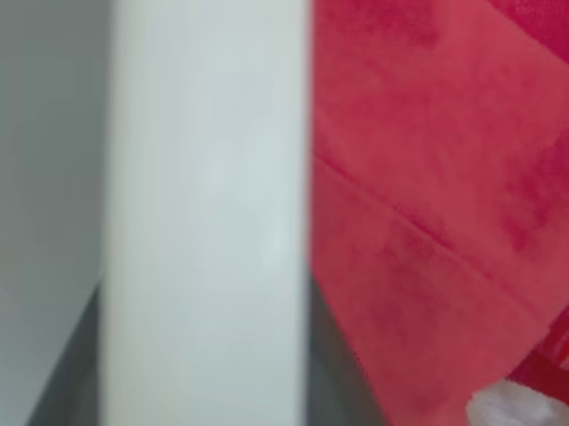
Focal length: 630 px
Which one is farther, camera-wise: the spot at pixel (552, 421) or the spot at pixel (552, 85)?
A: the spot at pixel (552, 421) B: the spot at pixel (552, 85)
A: the spot at pixel (552, 421)
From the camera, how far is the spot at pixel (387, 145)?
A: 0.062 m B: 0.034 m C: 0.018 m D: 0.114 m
D: 0.114 m
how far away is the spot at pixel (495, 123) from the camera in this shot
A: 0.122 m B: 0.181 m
A: 0.122 m
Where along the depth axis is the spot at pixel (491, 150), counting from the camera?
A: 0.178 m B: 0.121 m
B: 0.121 m
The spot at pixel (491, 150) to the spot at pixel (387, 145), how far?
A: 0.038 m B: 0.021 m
B: 0.021 m
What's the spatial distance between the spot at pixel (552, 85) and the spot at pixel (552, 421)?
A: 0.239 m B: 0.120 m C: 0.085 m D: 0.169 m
B: 0.120 m
